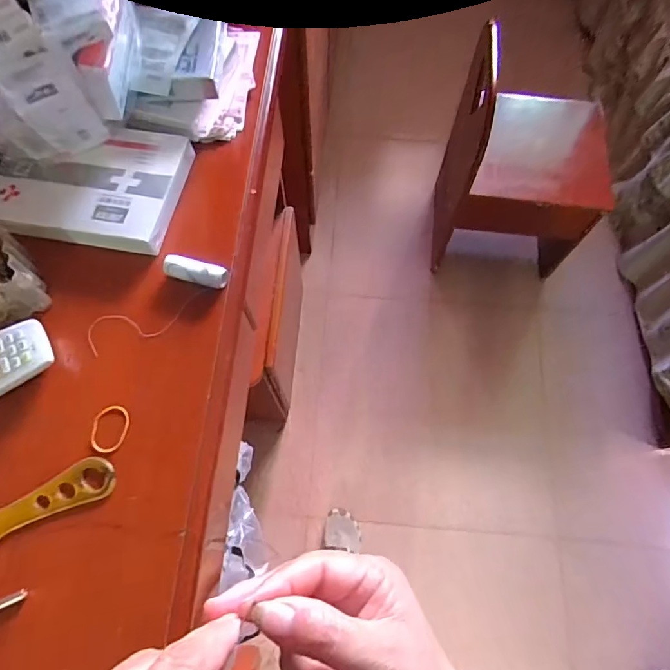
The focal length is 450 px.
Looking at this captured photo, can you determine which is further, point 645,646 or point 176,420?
point 645,646

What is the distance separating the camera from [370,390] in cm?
120.3

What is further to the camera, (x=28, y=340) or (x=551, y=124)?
(x=551, y=124)

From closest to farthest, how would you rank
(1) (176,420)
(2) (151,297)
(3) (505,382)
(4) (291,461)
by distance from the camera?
1. (1) (176,420)
2. (2) (151,297)
3. (4) (291,461)
4. (3) (505,382)

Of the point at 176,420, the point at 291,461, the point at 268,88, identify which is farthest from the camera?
the point at 291,461

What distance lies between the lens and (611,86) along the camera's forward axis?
1500 millimetres

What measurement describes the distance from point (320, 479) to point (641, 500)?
2.734 feet

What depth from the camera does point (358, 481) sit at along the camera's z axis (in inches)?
44.01

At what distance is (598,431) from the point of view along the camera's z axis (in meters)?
1.240

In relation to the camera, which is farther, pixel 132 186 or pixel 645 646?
pixel 645 646

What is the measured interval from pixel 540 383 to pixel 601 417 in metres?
0.180

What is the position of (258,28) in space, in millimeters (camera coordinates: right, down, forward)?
(-96, -383, 566)

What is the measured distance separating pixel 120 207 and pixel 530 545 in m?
1.104

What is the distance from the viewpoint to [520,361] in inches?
50.86

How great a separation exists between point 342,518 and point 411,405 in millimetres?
342

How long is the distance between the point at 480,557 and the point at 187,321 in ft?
3.167

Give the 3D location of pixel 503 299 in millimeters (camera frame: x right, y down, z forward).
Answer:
(487, -103, 1309)

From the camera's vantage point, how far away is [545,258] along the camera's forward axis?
127.7cm

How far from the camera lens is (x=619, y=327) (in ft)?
4.072

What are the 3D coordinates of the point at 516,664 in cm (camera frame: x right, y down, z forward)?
(40.2, 73.1, 100.5)

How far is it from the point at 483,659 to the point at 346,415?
62.1 centimetres

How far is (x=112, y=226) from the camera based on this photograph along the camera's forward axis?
16.71 inches

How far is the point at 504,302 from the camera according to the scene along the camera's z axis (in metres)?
1.308
